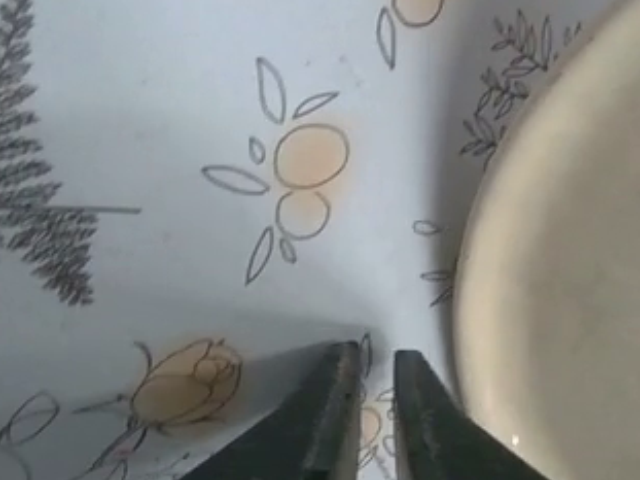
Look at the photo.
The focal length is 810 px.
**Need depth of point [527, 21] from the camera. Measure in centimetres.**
13.6

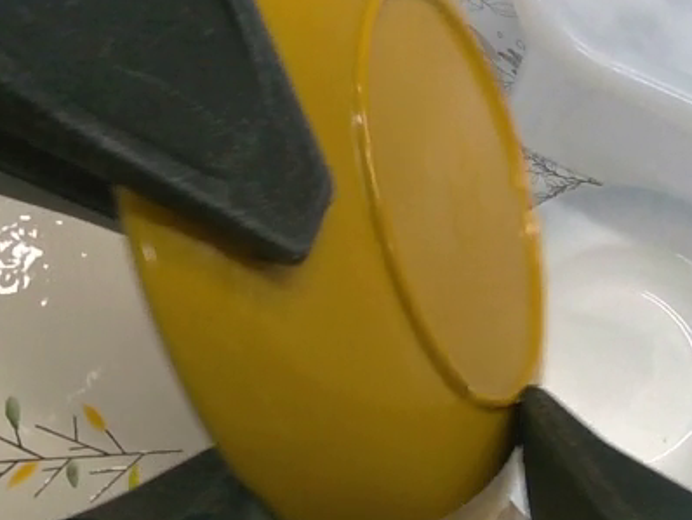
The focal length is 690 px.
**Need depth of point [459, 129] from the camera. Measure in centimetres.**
13.2

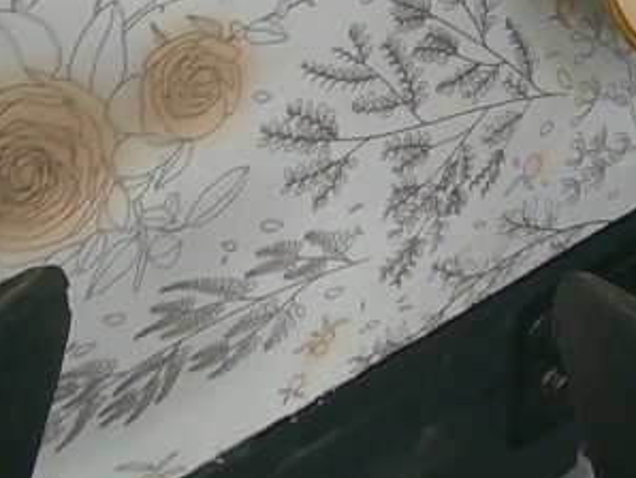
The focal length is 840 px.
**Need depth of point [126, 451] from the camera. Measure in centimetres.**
22.8

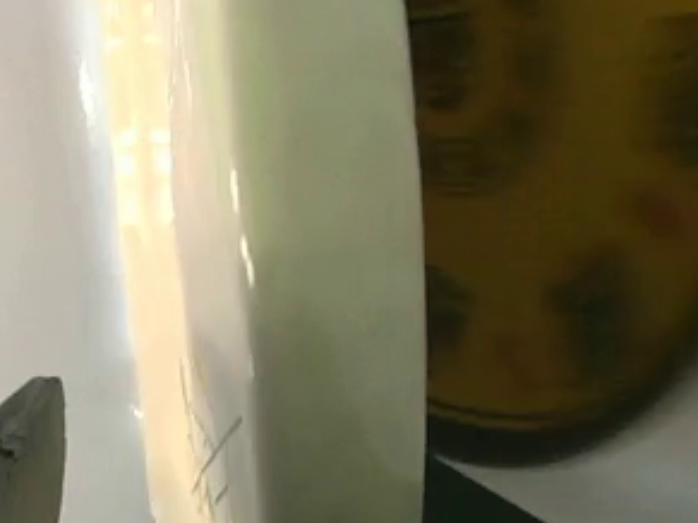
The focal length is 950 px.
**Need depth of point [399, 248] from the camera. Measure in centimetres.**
7.8

